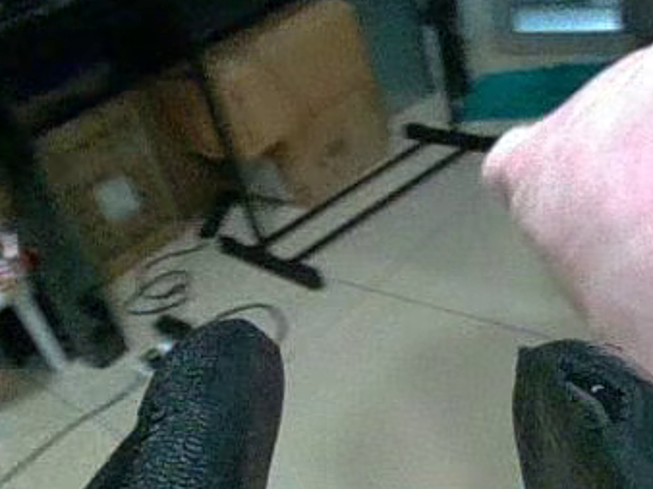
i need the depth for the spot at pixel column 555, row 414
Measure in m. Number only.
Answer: 0.083
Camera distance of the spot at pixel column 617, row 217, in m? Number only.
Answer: 0.314
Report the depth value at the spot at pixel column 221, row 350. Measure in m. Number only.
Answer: 0.080
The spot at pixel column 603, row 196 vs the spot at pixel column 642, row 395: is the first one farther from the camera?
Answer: yes
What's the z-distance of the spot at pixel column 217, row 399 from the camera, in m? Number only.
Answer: 0.073
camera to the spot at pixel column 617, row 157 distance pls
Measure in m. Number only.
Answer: 0.317
